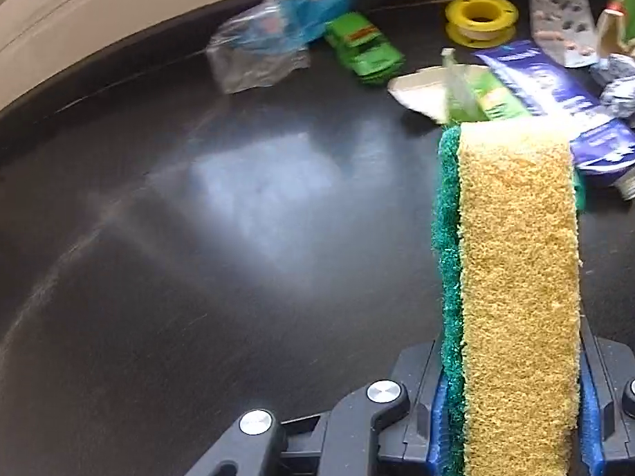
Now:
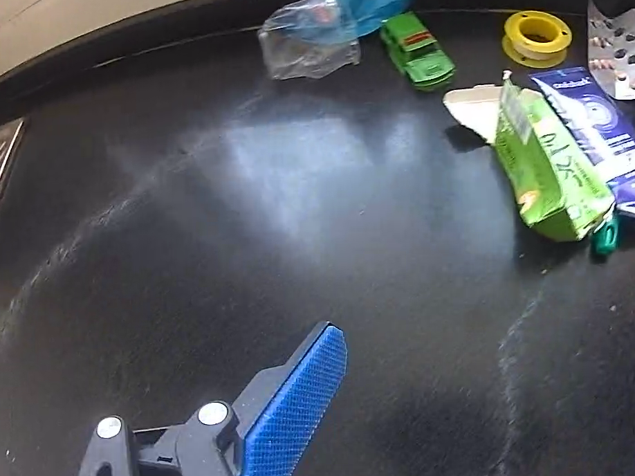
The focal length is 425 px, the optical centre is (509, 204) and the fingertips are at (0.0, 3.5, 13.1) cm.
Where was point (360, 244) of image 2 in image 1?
[322, 240]
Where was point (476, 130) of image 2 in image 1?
[425, 113]
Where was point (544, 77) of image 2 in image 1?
[490, 53]
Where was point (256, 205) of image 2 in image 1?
[218, 217]
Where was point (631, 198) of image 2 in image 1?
[592, 157]
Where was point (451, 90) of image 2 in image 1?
[397, 79]
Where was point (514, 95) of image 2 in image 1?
[459, 74]
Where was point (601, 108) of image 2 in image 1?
[551, 75]
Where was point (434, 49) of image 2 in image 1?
[379, 42]
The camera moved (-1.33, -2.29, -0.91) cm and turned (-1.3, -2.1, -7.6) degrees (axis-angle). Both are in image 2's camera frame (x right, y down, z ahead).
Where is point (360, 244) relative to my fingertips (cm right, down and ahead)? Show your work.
Same point in image 1: (322, 240)
Lens distortion: noticeable, but triangulation still works here
Corrected for the turn = (322, 240) rotated by (1.3, 2.1, 7.6) degrees = (338, 206)
Parallax in y = 206 − 244 = -38 px
Pixels from centre = 206 − 204 = 2 px
Depth = (focal length × move down − pixels from centre × move ahead) ÷ parallax = (425 × (-2.29) − 2 × (-0.91)) ÷ (-38) = (-973.25 − (-1.82)) ÷ (-38) = -971.43 ÷ (-38) = 25.6 cm
Right of the camera ≈ -9.4 cm
Down from the camera ≈ 2.5 cm
Offset = (right, down, depth) − fingertips = (-9.4, 2.5, 25.6) − (0.0, 3.5, 13.1) = (-9.4, -1.0, 12.5) cm
Would the fingertips close on that exact spot? no
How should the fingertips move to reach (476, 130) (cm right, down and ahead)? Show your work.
Same point in image 1: (425, 113)
Lens distortion: small
Corrected for the turn = (425, 113) rotated by (1.3, 2.1, 7.6) degrees = (454, 94)
Parallax in y = 94 − 130 = -36 px
Pixels from centre = 94 − 204 = -110 px
Depth = (focal length × move down − pixels from centre × move ahead) ÷ parallax = (425 × (-2.29) − (-110) × (-0.91)) ÷ (-36) = (-973.25 − 100.1) ÷ (-36) = -1073.35 ÷ (-36) = 29.8 cm
Right of the camera = (x − centre x) × depth ÷ focal length = (476 − 509) × 29.8 ÷ 425 = -2.3 cm
Down from the camera = (y − centre y) × depth ÷ focal length = (130 − 204) × 29.8 ÷ 425 = -5.2 cm
Offset = (right, down, depth) − fingertips = (-2.3, -5.2, 29.8) − (0.0, 3.5, 13.1) = (-2.3, -8.7, 16.7) cm
Would the fingertips close on that exact spot? no
